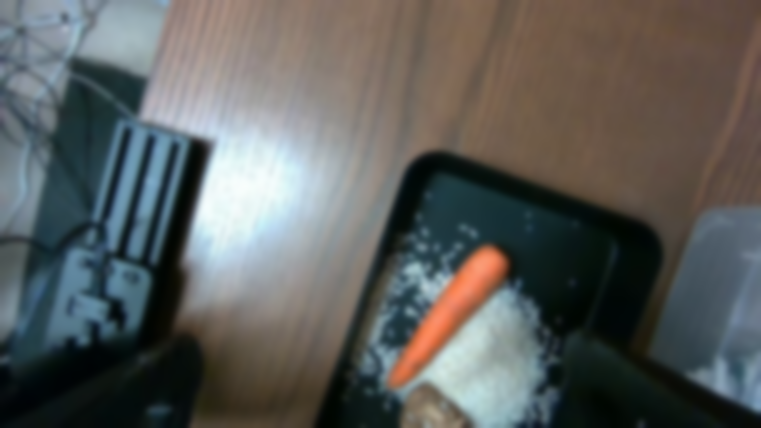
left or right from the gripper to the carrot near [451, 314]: right
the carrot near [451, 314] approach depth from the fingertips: 15.2 cm
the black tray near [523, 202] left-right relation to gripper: right
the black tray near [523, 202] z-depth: 29.8 cm
